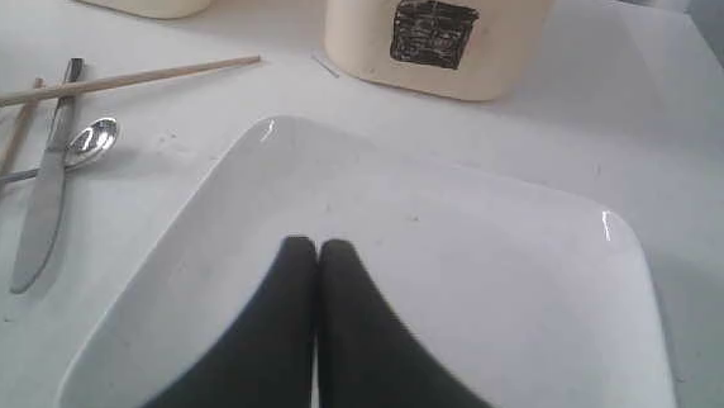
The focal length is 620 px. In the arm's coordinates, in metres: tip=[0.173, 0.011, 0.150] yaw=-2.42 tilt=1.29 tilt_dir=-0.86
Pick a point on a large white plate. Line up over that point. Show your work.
Large white plate: pixel (446, 279)
Going straight down, the gripper lands: below the image
Gap right in the image ≈ 0.082 m
Gap up in the image ≈ 0.137 m
Image right, in the arm's axes = (cos(yaw), sin(yaw)) = (cos(-2.42), sin(-2.42)) = (-0.751, -0.661)
Image up, in the arm's axes = (-sin(yaw), cos(yaw)) = (0.661, -0.751)
Move = gap right × image right + gap up × image up = 0.082 × (-0.751, -0.661) + 0.137 × (0.661, -0.751) = (0.029, -0.157) m
Goal = tip + move = (0.173, 0.011) + (0.029, -0.157) = (0.202, -0.146) m
Distance to move = √(0.029² + (-0.157)²) = 0.160 m
Lined up to begin with (within 0.02 m)? 0.160 ≥ 0.02, so no
